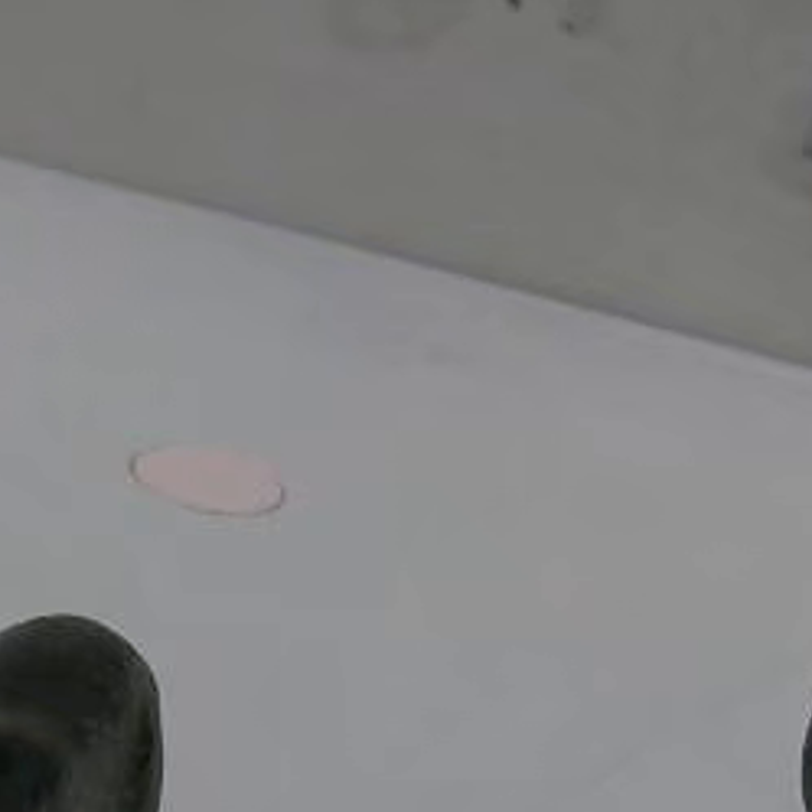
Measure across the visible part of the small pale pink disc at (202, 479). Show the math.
Actual size ≈ 5.0 cm
Opposite edges: (131, 473), (283, 487)
Apparent size = √((283 - 131)² + (487 - 473)²) = 153 px
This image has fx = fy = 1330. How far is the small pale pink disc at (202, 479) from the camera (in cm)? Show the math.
Distance from the camera = focal length · actual size / apparent size = 1330 · 5.0 / 153 = 43.5 cm
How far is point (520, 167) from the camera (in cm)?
84.1
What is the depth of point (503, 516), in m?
0.466
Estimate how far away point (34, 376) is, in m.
0.464
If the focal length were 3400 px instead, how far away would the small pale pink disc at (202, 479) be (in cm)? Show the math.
Distance from the camera = focal length · actual size / apparent size = 3400 · 5.0 / 153 = 111.1 cm
